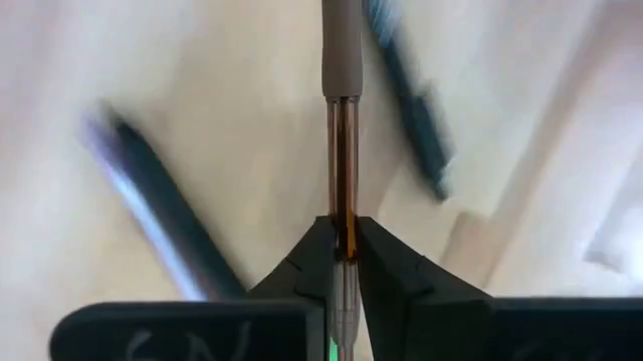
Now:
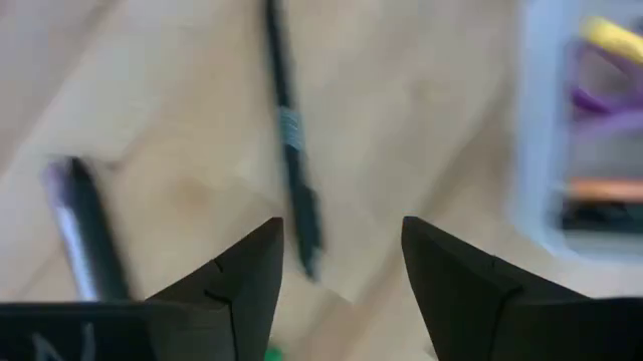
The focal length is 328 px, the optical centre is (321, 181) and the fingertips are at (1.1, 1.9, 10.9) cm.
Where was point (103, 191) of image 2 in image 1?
[156, 139]
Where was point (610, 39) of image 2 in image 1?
out of view
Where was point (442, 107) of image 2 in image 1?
out of view
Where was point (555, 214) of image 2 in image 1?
out of view
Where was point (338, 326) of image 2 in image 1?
[477, 248]
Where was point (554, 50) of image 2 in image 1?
out of view
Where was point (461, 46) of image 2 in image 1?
out of view
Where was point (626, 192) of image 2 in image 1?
out of view
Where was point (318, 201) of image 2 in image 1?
[432, 102]
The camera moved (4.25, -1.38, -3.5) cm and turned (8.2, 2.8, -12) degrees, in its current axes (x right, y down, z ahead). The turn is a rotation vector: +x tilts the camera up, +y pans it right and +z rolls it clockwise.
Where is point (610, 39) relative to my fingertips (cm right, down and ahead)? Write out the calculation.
Match in image 1: out of view, so can't triangulate
Depth ≈ 14.9 cm
Right of the camera ≈ 13.3 cm
Down from the camera ≈ -6.6 cm
From the fingertips = (right, down, depth) − fingertips = (13.3, -6.6, 14.9) − (1.1, 1.9, 10.9) = (12.2, -8.5, 4.0) cm
Between the fingers? no
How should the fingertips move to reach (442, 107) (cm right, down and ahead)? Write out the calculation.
Match in image 1: out of view, so can't triangulate
Depth ≈ 16.9 cm
Right of the camera = (x − centre x) × depth ÷ focal length = (442 − 321) × 16.9 ÷ 328 = 6.2 cm
Down from the camera = (y − centre y) × depth ÷ focal length = (107 − 181) × 16.9 ÷ 328 = -3.8 cm
From the fingertips = (right, down, depth) − fingertips = (6.2, -3.8, 16.9) − (1.1, 1.9, 10.9) = (5.1, -5.7, 6.0) cm
Between the fingers? no
